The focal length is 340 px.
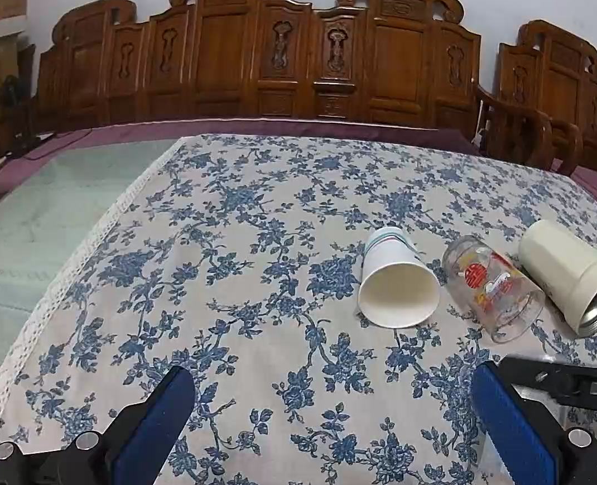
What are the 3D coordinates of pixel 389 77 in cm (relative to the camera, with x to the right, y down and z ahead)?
(34.7, -66.8, 122.5)

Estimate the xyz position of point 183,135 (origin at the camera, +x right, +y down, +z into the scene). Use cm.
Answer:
(-40.4, -37.6, 111.3)

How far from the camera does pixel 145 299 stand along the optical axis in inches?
12.41

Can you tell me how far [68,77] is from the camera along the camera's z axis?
4.190ft

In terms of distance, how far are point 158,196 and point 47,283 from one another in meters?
0.22

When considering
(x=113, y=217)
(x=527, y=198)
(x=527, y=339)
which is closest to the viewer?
(x=527, y=339)

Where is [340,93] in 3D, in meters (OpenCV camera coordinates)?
(0.152, -0.591, 1.260)

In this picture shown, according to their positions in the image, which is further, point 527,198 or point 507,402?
point 527,198

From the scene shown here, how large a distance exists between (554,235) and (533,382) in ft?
0.81

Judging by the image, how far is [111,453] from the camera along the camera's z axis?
2.48 inches

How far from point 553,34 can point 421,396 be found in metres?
1.69

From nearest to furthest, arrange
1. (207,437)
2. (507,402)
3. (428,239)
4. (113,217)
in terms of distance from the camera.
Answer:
(507,402) → (207,437) → (428,239) → (113,217)

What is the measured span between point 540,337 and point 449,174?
39.9 centimetres

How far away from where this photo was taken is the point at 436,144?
1.13m

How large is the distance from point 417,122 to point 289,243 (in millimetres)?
1113

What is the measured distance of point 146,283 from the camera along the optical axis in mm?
334

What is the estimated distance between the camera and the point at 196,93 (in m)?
1.30

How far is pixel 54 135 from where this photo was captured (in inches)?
51.29

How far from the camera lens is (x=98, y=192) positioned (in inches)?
20.55

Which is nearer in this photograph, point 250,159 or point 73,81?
point 250,159

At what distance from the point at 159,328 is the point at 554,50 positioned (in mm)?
1776

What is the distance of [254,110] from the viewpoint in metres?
1.31

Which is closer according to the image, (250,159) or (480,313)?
(480,313)
